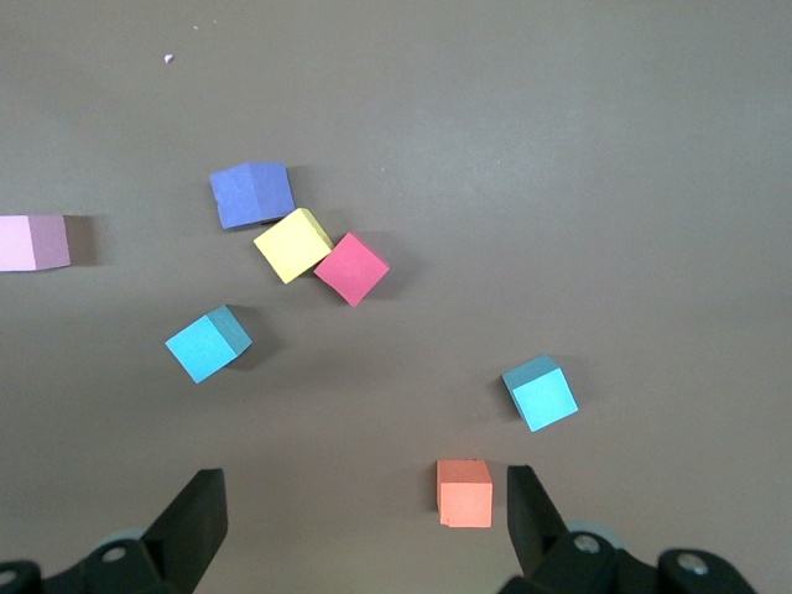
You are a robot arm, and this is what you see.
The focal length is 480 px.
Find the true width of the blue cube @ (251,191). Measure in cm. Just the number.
7.9
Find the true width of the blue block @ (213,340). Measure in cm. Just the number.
7.6
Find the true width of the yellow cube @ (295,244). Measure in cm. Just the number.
6.7
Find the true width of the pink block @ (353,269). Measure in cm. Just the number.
5.8
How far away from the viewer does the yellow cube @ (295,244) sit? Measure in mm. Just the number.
520
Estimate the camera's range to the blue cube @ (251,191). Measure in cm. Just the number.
49.9
